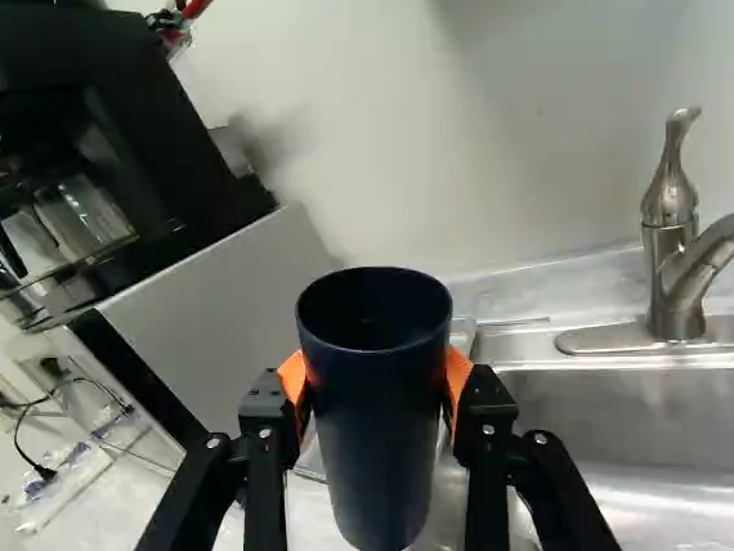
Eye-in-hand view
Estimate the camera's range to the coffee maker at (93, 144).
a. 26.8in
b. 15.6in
b.
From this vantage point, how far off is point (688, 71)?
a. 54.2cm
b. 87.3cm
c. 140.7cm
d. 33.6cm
d.
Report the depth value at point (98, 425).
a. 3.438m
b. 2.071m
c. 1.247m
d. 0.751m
d.
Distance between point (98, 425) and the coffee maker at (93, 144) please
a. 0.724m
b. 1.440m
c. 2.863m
a.
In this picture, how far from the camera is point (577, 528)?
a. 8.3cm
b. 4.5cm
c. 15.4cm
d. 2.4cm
a.
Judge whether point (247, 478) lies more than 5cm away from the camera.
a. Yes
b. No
a.
